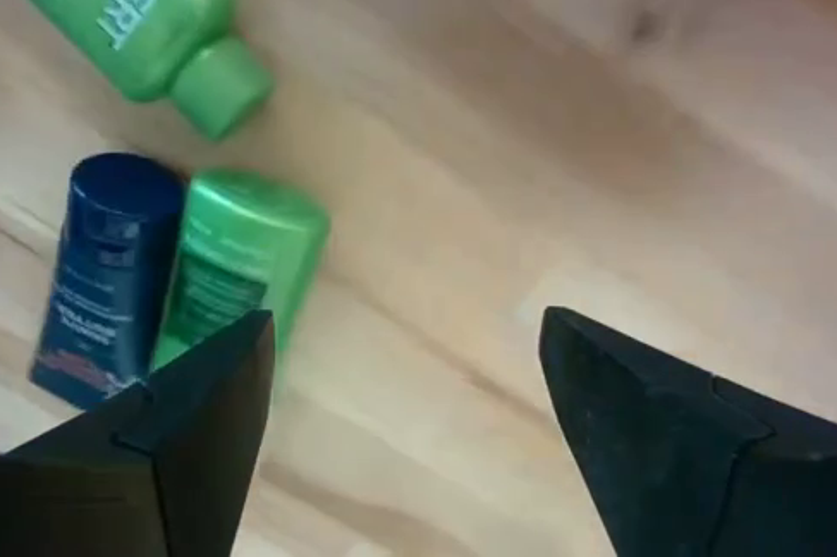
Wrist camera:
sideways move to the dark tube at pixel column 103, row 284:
Left by 0.084 meters
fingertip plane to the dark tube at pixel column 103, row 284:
0.046 meters
